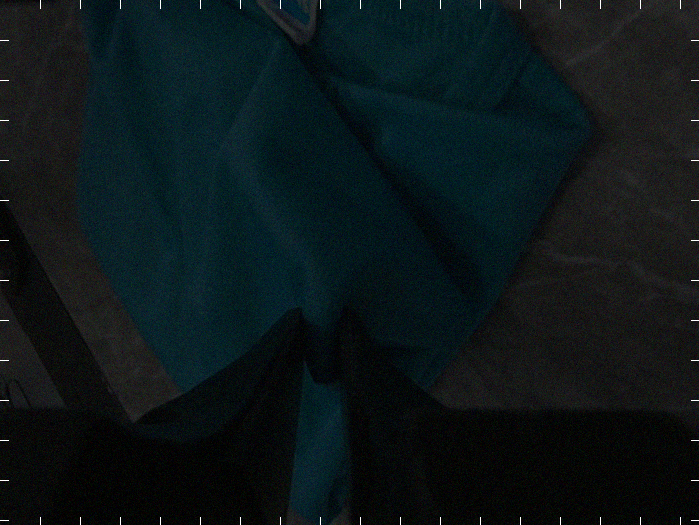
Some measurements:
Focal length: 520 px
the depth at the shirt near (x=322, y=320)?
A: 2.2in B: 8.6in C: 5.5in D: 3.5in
C
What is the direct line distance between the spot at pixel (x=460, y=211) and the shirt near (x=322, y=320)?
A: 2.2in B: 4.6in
A
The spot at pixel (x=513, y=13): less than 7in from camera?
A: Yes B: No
A
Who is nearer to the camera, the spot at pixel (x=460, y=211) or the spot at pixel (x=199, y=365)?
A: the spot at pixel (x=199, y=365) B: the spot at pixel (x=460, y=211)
B
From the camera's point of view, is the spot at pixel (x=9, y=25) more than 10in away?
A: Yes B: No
A
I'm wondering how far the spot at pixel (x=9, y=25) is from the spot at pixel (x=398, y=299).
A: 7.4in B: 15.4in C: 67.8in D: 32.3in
B
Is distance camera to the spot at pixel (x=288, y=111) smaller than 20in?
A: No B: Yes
B
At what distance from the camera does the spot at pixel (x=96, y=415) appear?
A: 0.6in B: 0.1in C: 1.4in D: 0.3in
C
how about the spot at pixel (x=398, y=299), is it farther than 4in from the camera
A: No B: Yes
B
